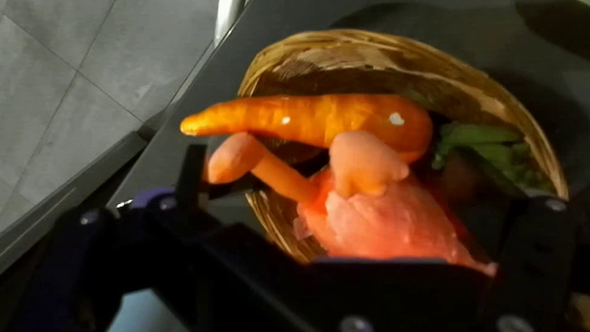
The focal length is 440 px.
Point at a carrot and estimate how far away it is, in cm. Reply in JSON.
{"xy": [306, 119], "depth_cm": 24.4}
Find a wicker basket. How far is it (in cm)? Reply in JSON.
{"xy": [335, 60], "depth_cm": 25.3}
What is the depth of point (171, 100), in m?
1.36
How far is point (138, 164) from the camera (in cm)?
39.0
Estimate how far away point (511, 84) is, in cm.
28.6
